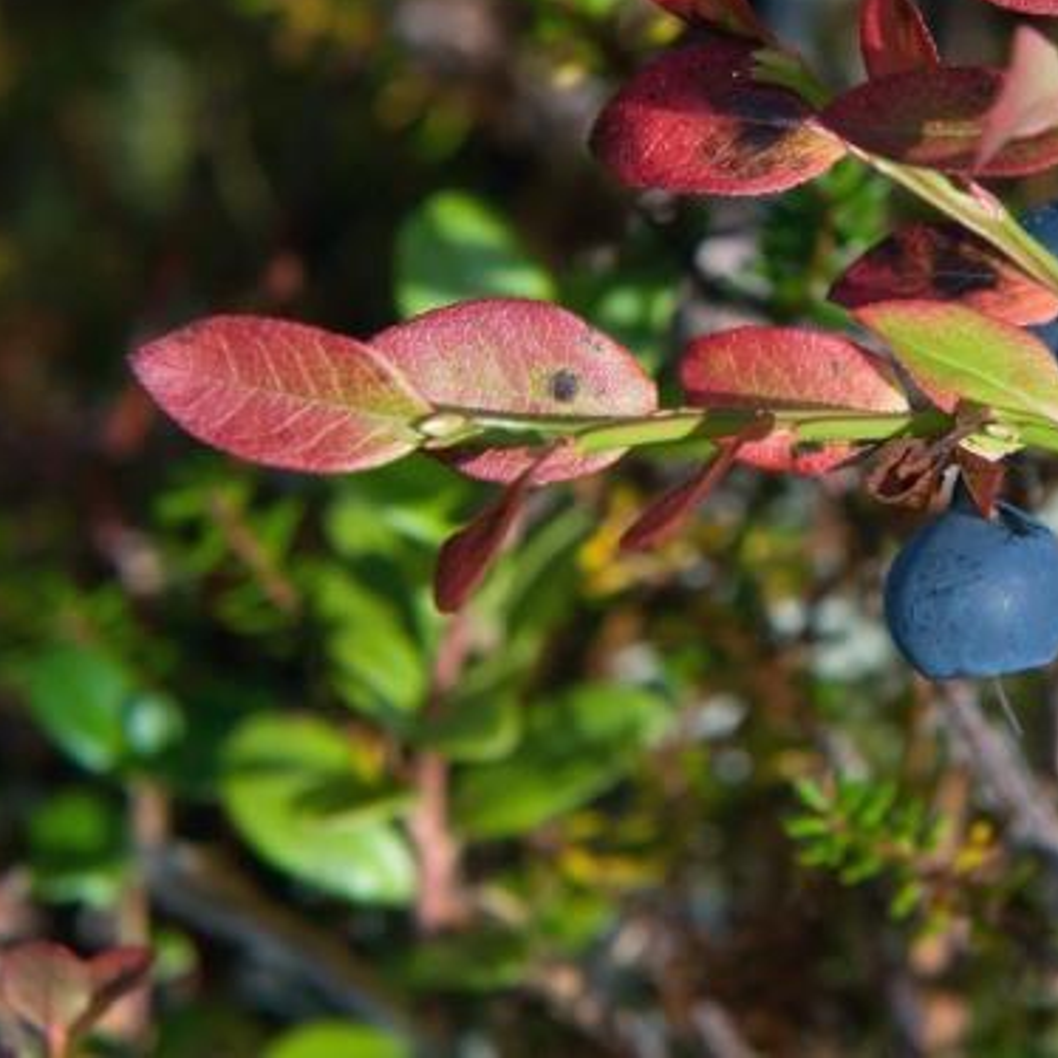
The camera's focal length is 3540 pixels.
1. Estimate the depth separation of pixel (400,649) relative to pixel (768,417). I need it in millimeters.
59
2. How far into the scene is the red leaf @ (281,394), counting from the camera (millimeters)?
147
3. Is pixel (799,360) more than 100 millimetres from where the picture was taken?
yes
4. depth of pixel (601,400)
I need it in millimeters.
150
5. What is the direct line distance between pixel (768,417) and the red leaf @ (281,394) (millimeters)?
20
